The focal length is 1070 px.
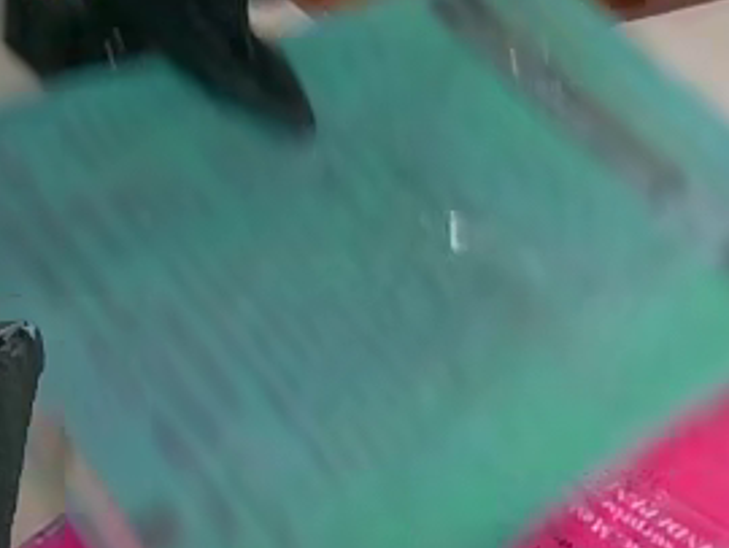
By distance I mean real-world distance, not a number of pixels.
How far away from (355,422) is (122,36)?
0.447 ft

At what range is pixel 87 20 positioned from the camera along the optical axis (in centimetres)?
29.9

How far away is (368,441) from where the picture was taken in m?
0.231

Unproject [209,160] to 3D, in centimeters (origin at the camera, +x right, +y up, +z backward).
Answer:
(-4.0, 2.9, -27.1)

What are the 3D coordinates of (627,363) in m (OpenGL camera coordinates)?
(0.064, -0.022, -0.264)

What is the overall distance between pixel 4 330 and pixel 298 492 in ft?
0.424

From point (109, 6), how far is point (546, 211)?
0.442 ft

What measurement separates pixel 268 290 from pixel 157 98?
0.068 m

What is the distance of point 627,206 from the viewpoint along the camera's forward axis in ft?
0.991

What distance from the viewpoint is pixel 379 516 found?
0.221 meters

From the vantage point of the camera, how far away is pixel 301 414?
23.0 centimetres

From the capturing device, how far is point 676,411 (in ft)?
0.851

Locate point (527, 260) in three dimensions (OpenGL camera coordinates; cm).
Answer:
(4.2, 0.4, -27.9)

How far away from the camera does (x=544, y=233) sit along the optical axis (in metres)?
0.286

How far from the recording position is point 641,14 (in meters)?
0.558

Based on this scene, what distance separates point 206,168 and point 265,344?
0.055 meters

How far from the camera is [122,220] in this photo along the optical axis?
0.826 ft
